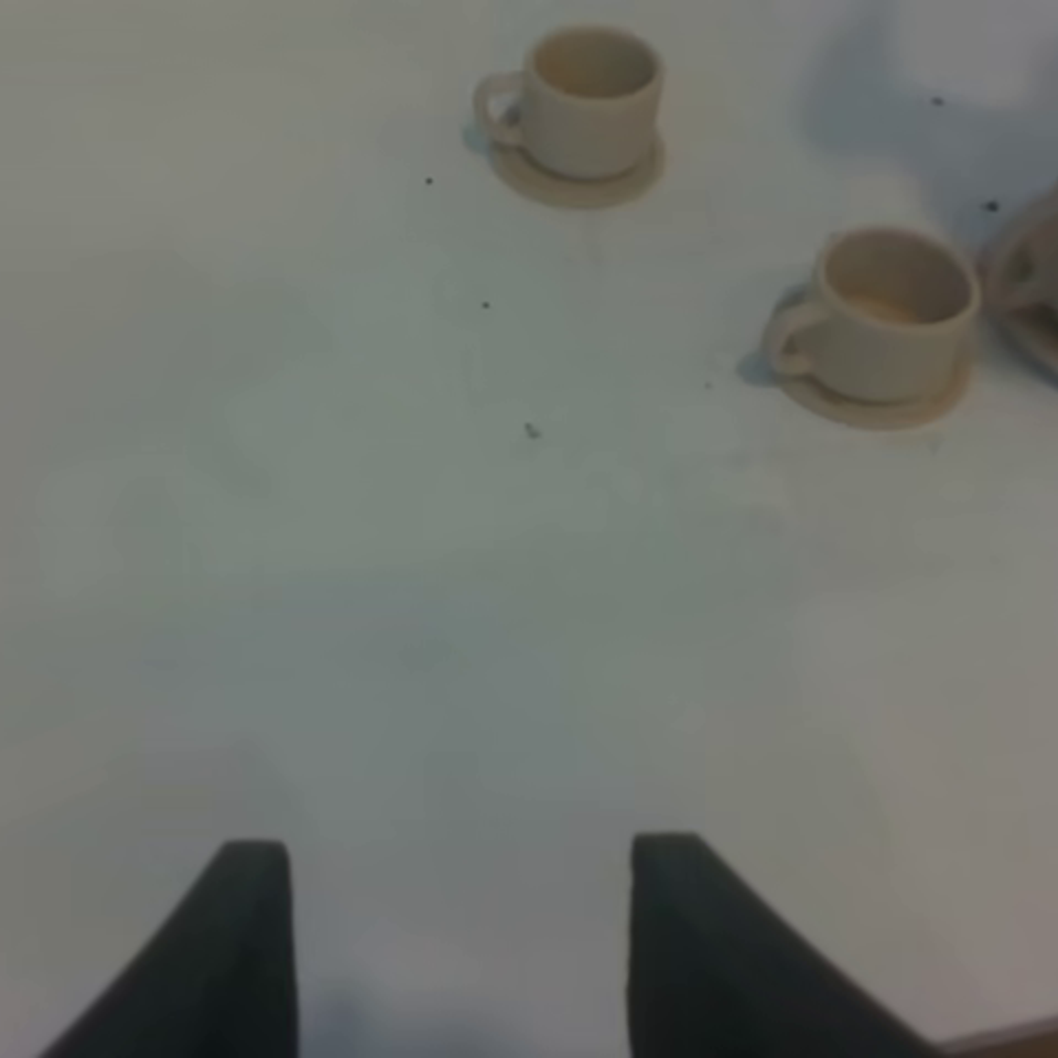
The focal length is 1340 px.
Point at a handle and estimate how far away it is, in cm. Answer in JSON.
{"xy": [787, 362], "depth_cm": 47.0}
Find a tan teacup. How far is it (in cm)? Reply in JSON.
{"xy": [887, 314], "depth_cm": 48.4}
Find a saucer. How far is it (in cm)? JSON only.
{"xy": [871, 417], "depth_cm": 47.3}
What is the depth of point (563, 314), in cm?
51.0
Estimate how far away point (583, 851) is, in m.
0.36
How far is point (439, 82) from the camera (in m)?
0.61
